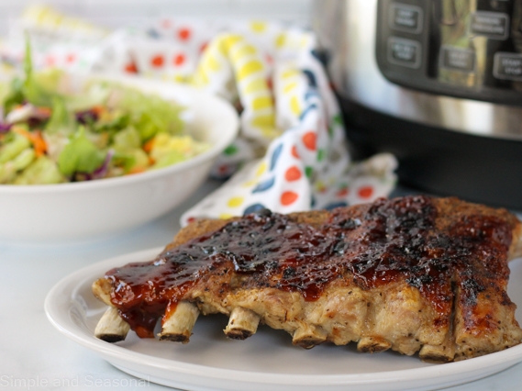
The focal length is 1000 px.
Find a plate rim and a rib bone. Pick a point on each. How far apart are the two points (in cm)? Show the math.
Plate rim: at (319, 379), depth ≈ 44.3 cm
Rib bone: at (180, 323), depth ≈ 47.5 cm
Offset in the image plane ≈ 6.9 cm
Depth offset = 47.5 - 44.3 = 3.2 cm
Distance = √(offset in the image plane² + depth offset²) = √(6.9² + 3.2²) = 7.6 cm
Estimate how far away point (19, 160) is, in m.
0.634
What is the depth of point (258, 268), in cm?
49.3
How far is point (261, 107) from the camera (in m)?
0.767
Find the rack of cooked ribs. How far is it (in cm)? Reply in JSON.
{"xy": [335, 277], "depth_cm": 48.1}
